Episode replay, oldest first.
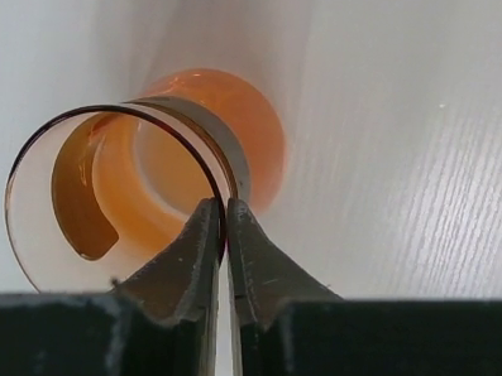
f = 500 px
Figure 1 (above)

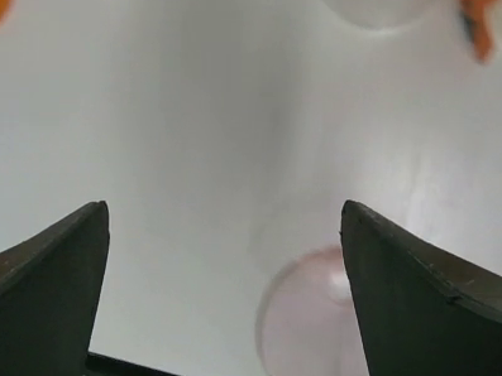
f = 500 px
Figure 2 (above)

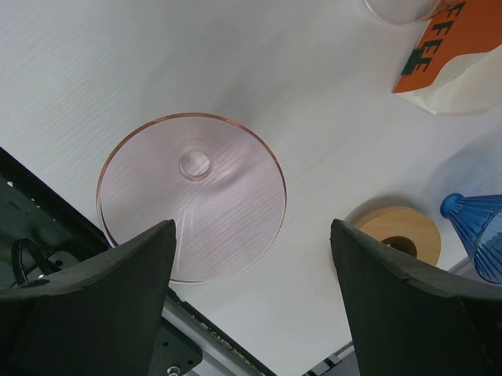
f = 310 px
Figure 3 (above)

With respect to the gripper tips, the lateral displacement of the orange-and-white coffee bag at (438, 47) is 16 centimeters to the right.
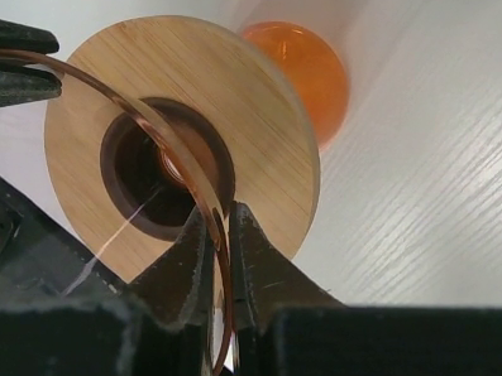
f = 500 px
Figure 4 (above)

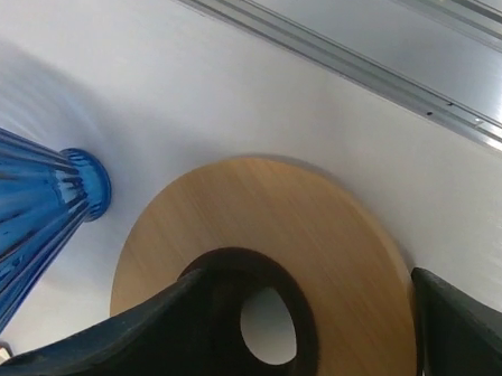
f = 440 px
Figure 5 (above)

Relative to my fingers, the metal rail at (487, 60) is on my right.
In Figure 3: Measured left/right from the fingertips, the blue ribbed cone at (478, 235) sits 21 centimeters to the right.
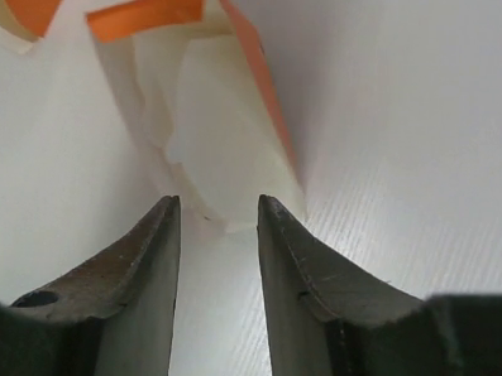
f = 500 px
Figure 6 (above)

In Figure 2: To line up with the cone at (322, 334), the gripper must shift right.
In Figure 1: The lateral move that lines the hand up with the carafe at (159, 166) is 3 centimeters to the left.
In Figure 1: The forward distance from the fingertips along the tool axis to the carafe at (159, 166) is 7 centimeters.
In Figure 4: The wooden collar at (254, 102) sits 5 centimeters from the gripper's fingertips.
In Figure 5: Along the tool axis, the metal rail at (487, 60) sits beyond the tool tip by 5 centimeters.
